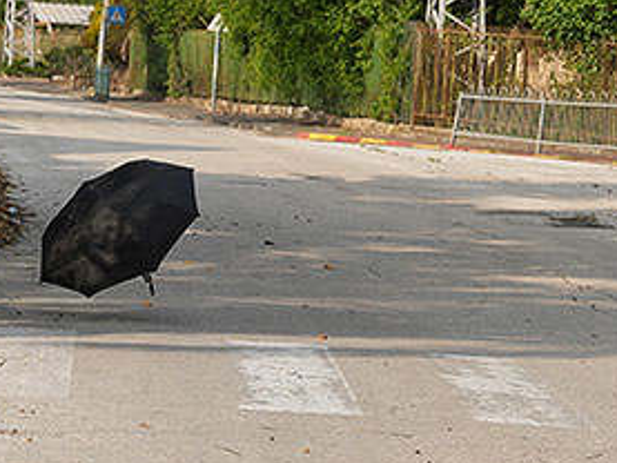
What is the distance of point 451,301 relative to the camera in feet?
42.6

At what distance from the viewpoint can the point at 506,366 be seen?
1042cm

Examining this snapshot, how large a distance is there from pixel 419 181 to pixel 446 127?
48.0 ft

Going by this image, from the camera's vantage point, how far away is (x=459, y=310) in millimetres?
12579

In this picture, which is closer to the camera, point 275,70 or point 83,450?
point 83,450

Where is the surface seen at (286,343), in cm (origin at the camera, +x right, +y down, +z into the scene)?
(-13, 68, 1087)

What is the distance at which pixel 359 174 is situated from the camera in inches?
976

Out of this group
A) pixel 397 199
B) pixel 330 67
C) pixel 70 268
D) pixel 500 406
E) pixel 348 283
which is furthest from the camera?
pixel 330 67

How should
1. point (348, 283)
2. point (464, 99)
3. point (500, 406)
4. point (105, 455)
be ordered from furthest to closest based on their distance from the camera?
point (464, 99) → point (348, 283) → point (500, 406) → point (105, 455)

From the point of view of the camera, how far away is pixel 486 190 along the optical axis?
23.2m

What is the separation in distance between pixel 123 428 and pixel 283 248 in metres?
7.47

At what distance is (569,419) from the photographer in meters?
8.94

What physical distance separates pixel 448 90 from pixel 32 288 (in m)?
26.6

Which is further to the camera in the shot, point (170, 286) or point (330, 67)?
point (330, 67)

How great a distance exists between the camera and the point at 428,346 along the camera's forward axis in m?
11.0

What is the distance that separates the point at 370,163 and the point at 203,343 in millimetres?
17063

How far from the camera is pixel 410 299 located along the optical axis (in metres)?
13.0

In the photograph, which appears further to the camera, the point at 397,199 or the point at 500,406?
the point at 397,199

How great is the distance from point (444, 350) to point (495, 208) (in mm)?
9817

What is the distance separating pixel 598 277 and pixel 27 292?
4.87 meters

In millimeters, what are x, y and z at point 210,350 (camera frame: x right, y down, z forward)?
(-572, 696, 10561)

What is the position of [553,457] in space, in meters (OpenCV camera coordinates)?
(1.10, 1.01, 8.05)

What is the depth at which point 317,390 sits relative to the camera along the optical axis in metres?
9.44
